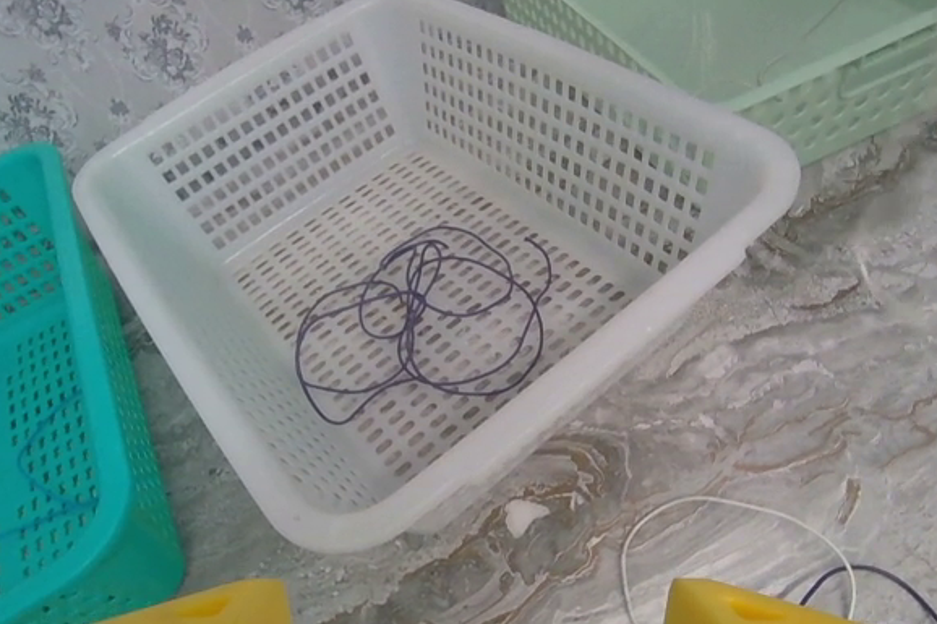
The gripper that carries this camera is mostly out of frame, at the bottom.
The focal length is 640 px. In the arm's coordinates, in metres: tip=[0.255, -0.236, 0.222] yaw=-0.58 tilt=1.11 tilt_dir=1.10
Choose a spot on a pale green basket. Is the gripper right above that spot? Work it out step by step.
Pale green basket: at (827, 65)
Spot straight below the gripper: below the image
Error right in the image ≈ 0.167 m
Error up in the image ≈ 0.302 m
Image right, in the arm's axes = (cos(yaw), sin(yaw)) = (cos(-0.58), sin(-0.58)) = (0.836, -0.548)
Image up, in the arm's axes = (-sin(yaw), cos(yaw)) = (0.548, 0.836)
Move = error right × image right + error up × image up = 0.167 × (0.836, -0.548) + 0.302 × (0.548, 0.836) = (0.305, 0.161) m
Target = tip + move = (0.255, -0.236) + (0.305, 0.161) = (0.560, -0.075) m
Length of the move = √(0.305² + 0.161²) = 0.345 m
Lined up (within 0.02 m)? 0.345 ≥ 0.02, so no
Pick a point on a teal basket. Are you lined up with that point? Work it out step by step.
Teal basket: at (57, 535)
Spot straight below the gripper: below the image
Error right in the image ≈ -0.290 m
Error up in the image ≈ 0.117 m
Image right, in the arm's axes = (cos(yaw), sin(yaw)) = (cos(-0.58), sin(-0.58)) = (0.836, -0.548)
Image up, in the arm's axes = (-sin(yaw), cos(yaw)) = (0.548, 0.836)
Move = error right × image right + error up × image up = -0.290 × (0.836, -0.548) + 0.117 × (0.548, 0.836) = (-0.178, 0.257) m
Target = tip + move = (0.255, -0.236) + (-0.178, 0.257) = (0.077, 0.021) m
Length of the move = √((-0.178)² + 0.257²) = 0.313 m
Lined up (within 0.02 m)? 0.313 ≥ 0.02, so no
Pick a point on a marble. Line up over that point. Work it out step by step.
Marble: at (812, 391)
Spot straight below the gripper: below the image
Error right in the image ≈ 0.132 m
Error up in the image ≈ 0.158 m
Image right, in the arm's axes = (cos(yaw), sin(yaw)) = (cos(-0.58), sin(-0.58)) = (0.836, -0.548)
Image up, in the arm's axes = (-sin(yaw), cos(yaw)) = (0.548, 0.836)
Move = error right × image right + error up × image up = 0.132 × (0.836, -0.548) + 0.158 × (0.548, 0.836) = (0.197, 0.060) m
Target = tip + move = (0.255, -0.236) + (0.197, 0.060) = (0.452, -0.176) m
Length of the move = √(0.197² + 0.060²) = 0.206 m
Lined up before the move (within 0.02 m)? 0.206 ≥ 0.02, so no
